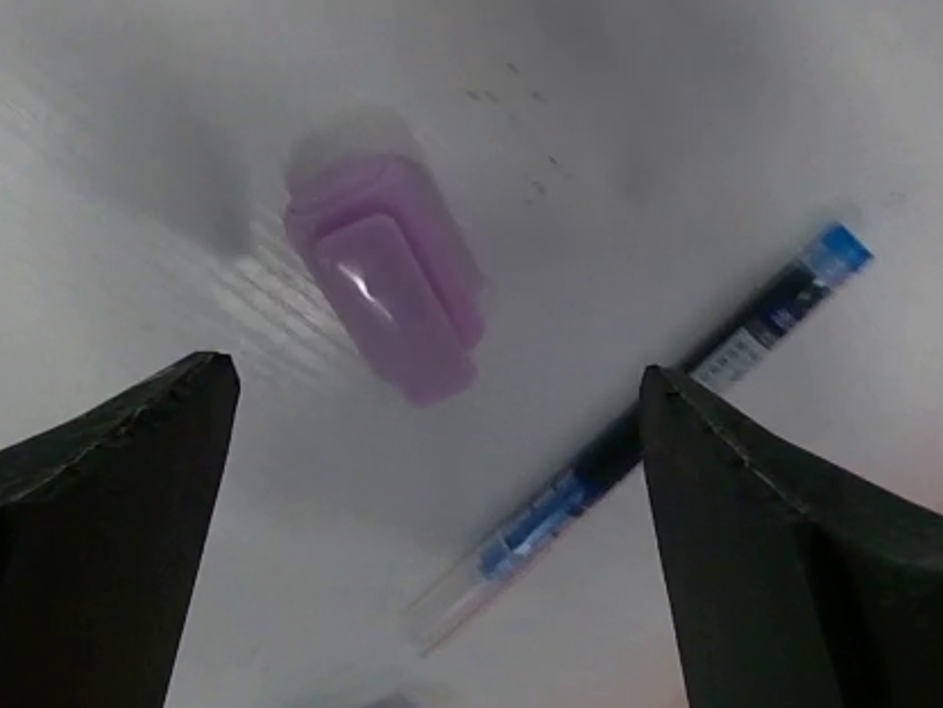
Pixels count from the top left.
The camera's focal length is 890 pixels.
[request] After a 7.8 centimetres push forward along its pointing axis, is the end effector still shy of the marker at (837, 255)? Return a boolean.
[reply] False
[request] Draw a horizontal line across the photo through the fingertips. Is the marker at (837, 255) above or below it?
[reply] Above.
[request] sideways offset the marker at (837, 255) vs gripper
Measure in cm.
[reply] 8.1 centimetres to the right.
